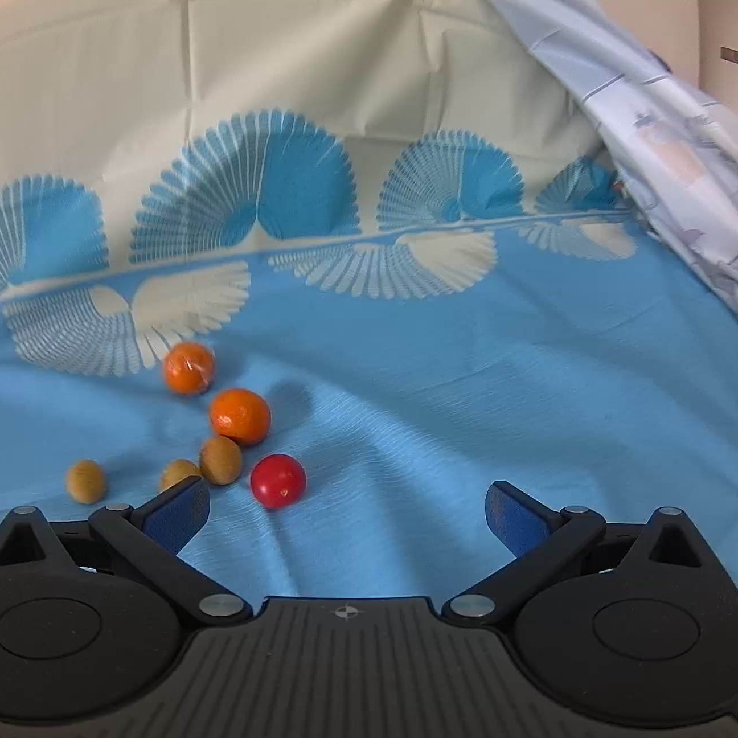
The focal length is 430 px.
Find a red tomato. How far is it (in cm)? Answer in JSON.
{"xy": [278, 479], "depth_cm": 21.1}
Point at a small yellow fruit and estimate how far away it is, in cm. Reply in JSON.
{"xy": [221, 456], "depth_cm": 22.8}
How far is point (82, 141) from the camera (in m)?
0.336
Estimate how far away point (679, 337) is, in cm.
32.7
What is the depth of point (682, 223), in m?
0.436
